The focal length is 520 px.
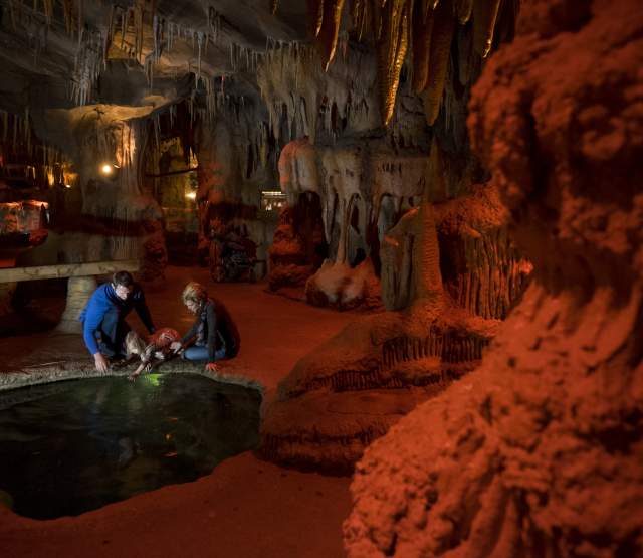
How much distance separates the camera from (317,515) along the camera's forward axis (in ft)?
10.9

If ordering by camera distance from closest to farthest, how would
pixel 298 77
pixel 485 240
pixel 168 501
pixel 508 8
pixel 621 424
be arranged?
pixel 621 424 < pixel 168 501 < pixel 485 240 < pixel 508 8 < pixel 298 77

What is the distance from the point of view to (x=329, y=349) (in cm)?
474

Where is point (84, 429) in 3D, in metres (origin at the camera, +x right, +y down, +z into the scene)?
(-2.16, 1.38, 4.73)

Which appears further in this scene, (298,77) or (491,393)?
(298,77)

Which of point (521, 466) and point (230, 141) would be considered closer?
point (521, 466)

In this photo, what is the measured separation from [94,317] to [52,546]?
129 inches

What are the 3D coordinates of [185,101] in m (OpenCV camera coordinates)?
(-3.91, -5.10, 14.88)

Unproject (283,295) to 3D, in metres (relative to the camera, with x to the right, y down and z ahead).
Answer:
(-0.90, 0.38, 12.40)

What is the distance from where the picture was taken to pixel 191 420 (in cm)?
495

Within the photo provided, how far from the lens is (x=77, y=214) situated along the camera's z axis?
46.8 feet

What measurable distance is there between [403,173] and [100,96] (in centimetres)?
740

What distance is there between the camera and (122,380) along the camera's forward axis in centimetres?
598

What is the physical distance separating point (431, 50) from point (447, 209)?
214 cm

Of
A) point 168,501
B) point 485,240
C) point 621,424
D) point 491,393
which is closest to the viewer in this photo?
point 621,424

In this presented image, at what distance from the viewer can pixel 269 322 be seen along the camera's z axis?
8.93 m

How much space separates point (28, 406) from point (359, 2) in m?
5.79

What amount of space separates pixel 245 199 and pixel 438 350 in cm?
1212

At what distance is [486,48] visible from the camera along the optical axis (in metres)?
5.18

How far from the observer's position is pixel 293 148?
37.9 ft

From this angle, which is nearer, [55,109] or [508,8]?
[508,8]

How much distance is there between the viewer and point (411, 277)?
467cm

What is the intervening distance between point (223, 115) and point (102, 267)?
8821 millimetres
